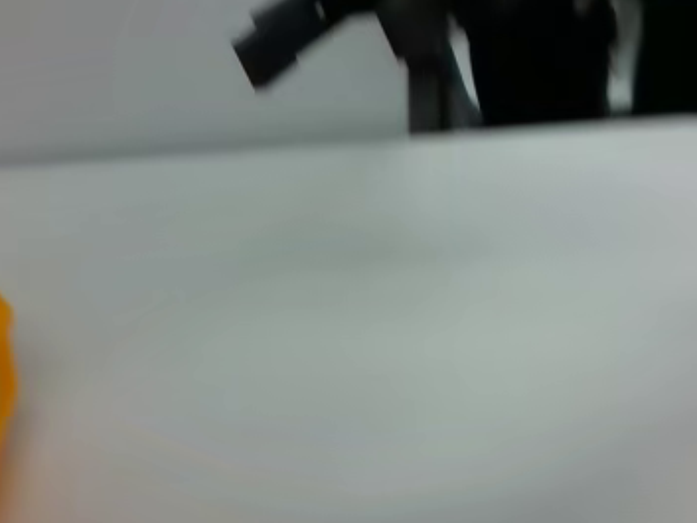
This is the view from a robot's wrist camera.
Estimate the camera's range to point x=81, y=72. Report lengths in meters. around 0.774 m
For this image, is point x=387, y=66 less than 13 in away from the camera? no
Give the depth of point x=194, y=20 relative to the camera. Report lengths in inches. around 29.9 in
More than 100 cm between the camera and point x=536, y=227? no
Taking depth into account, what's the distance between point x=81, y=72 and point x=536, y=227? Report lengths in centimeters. around 31.2 cm
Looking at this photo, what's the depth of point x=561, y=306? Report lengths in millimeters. around 600 mm
